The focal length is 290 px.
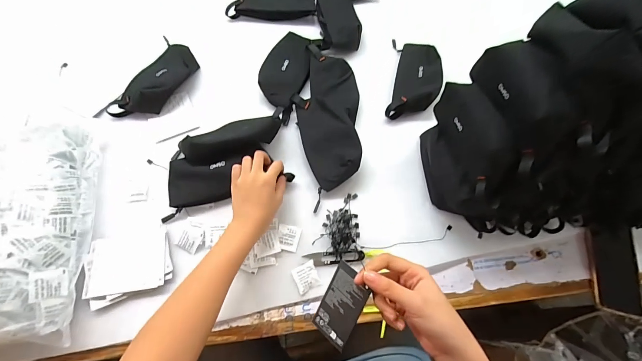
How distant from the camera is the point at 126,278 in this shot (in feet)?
1.50

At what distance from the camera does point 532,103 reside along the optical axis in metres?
0.37

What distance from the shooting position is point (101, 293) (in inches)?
17.74

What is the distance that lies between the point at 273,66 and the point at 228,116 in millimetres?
144

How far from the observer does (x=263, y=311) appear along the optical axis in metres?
0.47

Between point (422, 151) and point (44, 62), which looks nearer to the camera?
point (422, 151)

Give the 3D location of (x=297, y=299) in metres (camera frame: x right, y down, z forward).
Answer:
(-0.037, 0.190, 0.469)

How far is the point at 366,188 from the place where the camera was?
55.4cm

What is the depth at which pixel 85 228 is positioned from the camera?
482 mm

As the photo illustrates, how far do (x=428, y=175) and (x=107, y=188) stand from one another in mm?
577

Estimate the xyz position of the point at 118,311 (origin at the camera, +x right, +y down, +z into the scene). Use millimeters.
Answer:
(-317, 205, 460)

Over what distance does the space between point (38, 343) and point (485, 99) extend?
70.7cm

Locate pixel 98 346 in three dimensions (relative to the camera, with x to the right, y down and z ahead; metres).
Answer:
(-0.329, 0.247, 0.435)

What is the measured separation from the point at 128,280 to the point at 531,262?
66.6cm

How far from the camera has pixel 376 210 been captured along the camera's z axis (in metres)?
0.54

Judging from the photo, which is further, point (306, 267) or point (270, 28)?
point (270, 28)

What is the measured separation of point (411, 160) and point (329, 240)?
227mm

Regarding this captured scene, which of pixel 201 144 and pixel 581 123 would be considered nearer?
pixel 581 123

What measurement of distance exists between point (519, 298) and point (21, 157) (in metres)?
0.83

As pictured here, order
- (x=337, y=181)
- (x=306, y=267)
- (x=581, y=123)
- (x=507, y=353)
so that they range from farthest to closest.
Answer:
(x=507, y=353) → (x=337, y=181) → (x=306, y=267) → (x=581, y=123)

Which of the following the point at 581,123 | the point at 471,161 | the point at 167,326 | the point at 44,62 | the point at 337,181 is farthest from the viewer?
the point at 44,62

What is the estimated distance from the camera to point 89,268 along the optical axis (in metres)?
0.46

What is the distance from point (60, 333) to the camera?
0.41m
